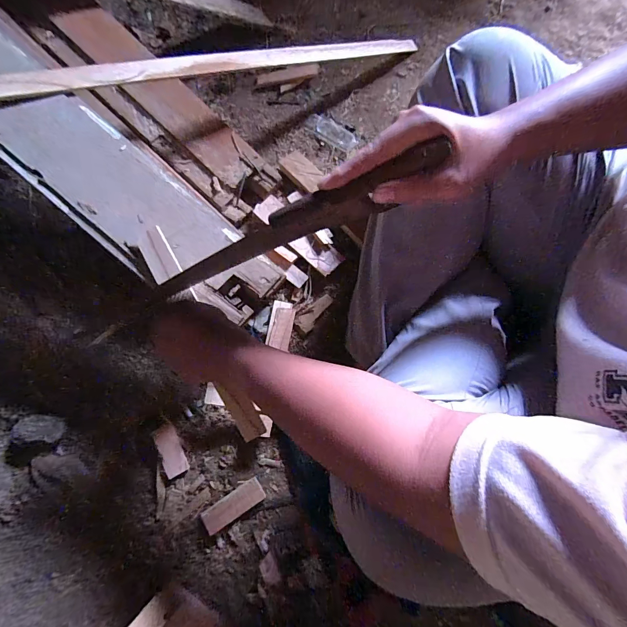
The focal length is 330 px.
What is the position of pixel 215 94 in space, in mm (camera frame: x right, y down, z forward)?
(-220, -495, 741)

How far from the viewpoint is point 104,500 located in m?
0.507

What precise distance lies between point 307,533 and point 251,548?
88 millimetres

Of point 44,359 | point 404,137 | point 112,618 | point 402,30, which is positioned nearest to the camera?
point 404,137

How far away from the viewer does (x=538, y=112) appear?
0.989 ft

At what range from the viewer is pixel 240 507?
1.625 ft

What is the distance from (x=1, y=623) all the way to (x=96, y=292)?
492 mm

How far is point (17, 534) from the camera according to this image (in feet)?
1.624

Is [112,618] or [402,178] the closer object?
[402,178]

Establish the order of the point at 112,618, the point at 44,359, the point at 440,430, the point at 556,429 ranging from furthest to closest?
the point at 44,359
the point at 112,618
the point at 440,430
the point at 556,429

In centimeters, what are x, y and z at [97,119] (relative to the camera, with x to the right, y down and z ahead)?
(-30.5, -27.3, 46.3)

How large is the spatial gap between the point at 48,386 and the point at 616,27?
141.7 cm

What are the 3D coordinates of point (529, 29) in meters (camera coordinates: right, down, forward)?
(0.514, -0.676, 0.779)

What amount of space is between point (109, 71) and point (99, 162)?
0.499 ft

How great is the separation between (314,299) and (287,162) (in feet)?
0.968

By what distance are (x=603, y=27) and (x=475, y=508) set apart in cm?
113.4

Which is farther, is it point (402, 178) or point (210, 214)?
point (210, 214)

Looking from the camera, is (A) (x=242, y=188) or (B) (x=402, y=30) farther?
(B) (x=402, y=30)

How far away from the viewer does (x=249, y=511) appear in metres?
0.496

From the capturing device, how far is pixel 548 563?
0.508 feet

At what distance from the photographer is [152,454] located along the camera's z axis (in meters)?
0.521

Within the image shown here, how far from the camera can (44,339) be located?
0.571 metres

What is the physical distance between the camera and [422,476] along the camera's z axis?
0.701ft
